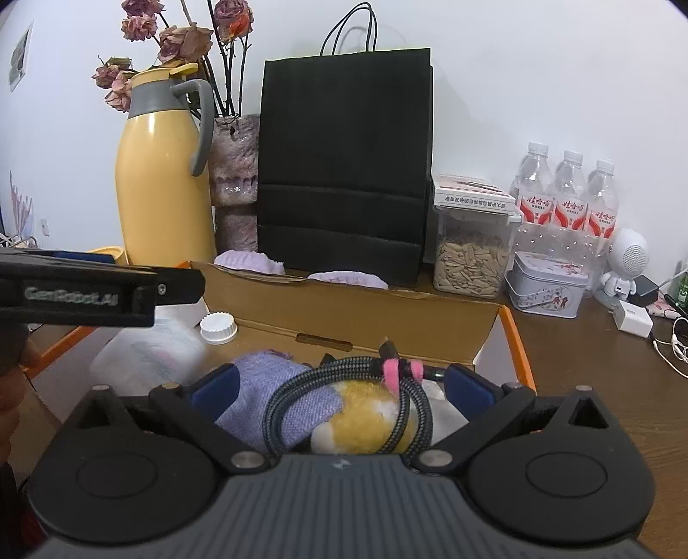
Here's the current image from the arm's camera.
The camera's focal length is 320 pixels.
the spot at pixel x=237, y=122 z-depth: 424 mm
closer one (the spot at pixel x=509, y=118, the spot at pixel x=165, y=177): The spot at pixel x=165, y=177
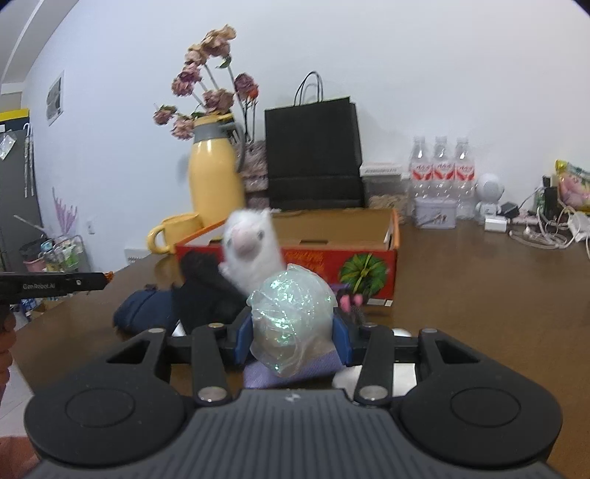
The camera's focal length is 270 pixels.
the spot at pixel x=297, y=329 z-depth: 122 mm
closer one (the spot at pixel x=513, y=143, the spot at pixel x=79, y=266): The spot at pixel x=513, y=143
